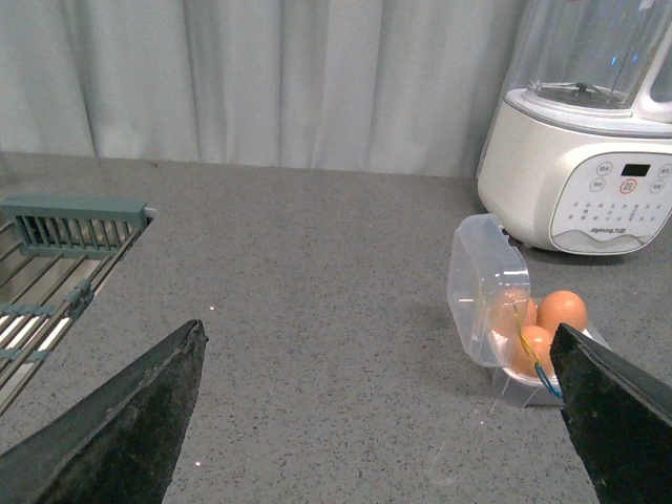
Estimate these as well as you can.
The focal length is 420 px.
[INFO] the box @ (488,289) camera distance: 301 millimeters.
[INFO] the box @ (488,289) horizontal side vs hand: Right.
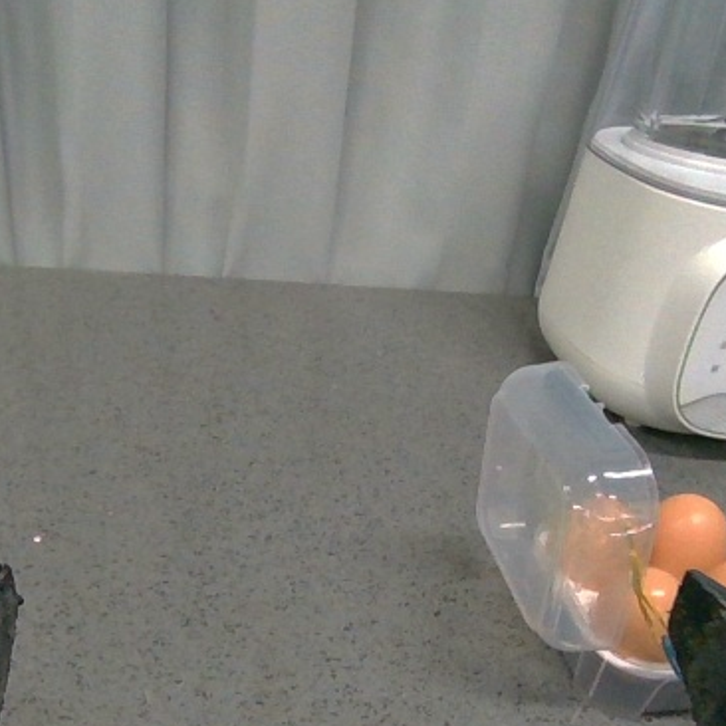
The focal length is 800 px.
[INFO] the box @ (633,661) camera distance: 334 millimeters.
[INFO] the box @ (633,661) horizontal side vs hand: Right.
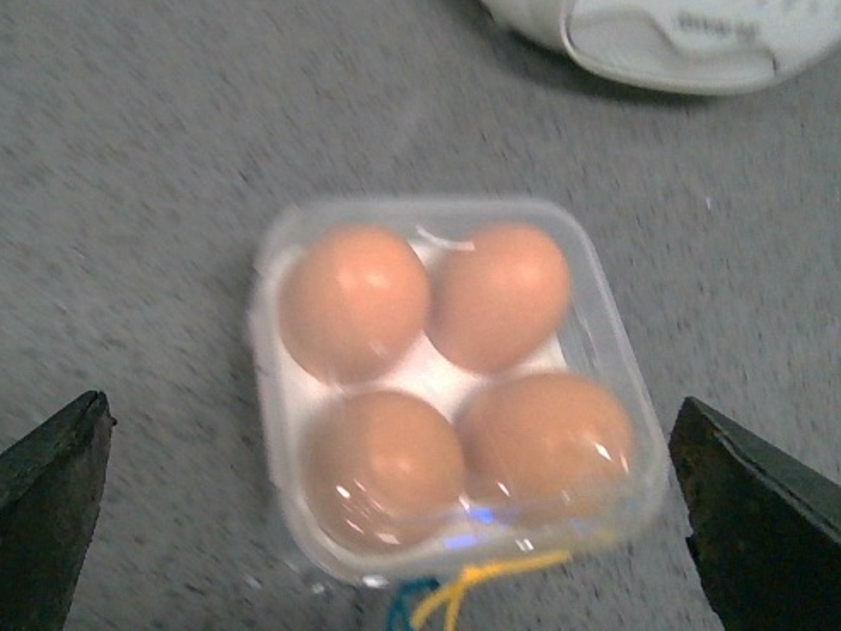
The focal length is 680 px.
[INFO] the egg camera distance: 174 millimeters.
